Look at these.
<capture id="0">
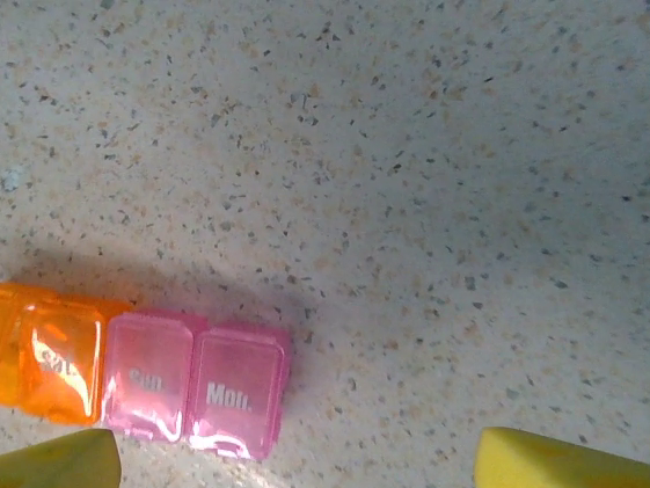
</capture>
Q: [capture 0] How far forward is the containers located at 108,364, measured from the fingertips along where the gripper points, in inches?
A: 1.9
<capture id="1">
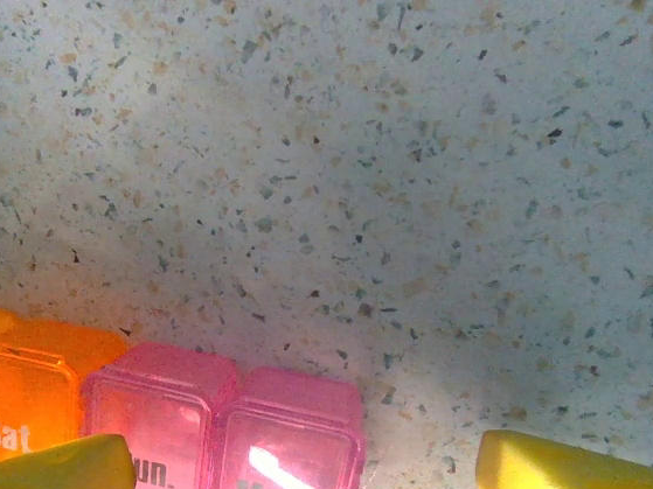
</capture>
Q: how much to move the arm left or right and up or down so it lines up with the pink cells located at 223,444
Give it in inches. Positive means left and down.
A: 0.6, -0.2
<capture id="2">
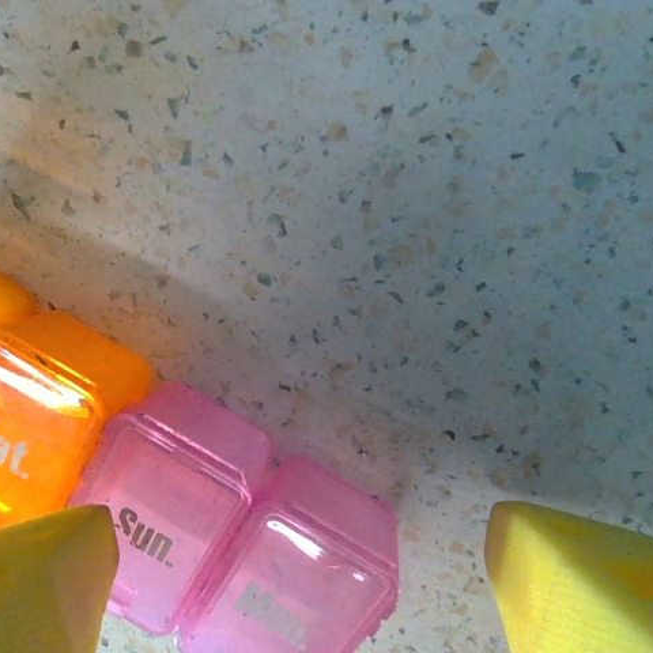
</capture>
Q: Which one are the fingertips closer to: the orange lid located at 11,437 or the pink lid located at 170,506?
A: pink lid
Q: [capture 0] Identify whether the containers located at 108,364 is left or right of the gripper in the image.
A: left
